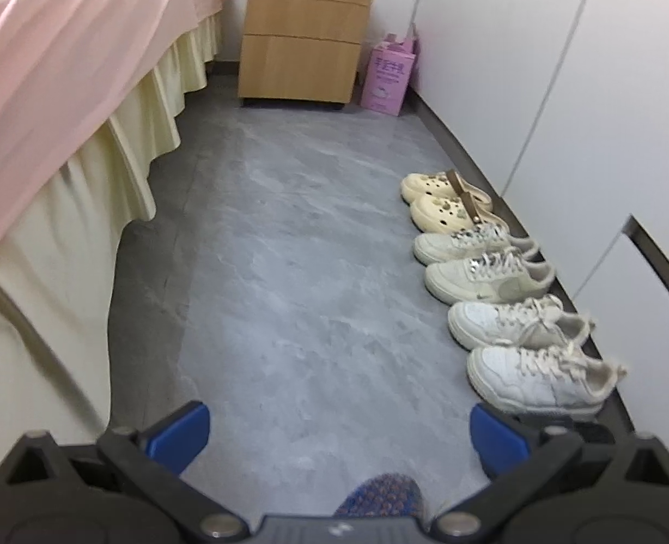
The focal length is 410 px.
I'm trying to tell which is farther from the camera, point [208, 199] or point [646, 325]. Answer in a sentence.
Point [208, 199] is farther.
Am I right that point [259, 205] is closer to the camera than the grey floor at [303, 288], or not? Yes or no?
No.
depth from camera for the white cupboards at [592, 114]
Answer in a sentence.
The depth is 0.630 meters.
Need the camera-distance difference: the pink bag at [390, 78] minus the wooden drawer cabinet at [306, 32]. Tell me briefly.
Something like 0.244 meters.
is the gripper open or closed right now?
open
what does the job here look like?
probably tidying or lining up shoes
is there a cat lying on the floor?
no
